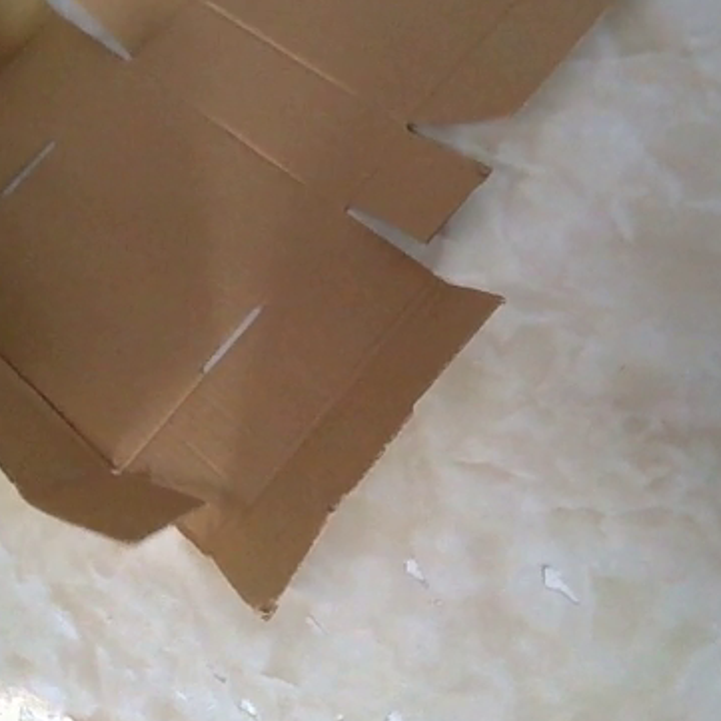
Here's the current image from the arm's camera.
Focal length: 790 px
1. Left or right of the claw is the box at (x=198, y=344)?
left
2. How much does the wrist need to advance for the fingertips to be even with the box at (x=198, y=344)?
23.9 centimetres
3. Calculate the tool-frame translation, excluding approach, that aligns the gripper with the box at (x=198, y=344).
6.0 centimetres left and 8.2 centimetres down
